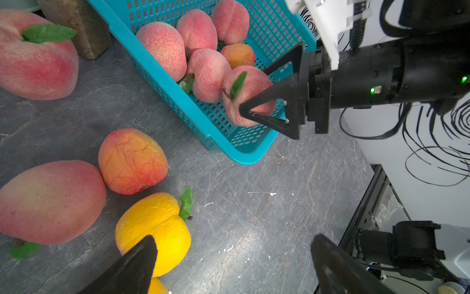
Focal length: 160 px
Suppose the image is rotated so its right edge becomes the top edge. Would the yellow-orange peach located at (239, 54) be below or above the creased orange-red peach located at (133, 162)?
Above.
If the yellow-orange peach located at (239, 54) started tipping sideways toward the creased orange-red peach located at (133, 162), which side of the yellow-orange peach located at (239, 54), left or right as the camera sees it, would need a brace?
Left.
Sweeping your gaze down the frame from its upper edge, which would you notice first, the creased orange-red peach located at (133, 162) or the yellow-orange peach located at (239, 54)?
The yellow-orange peach.
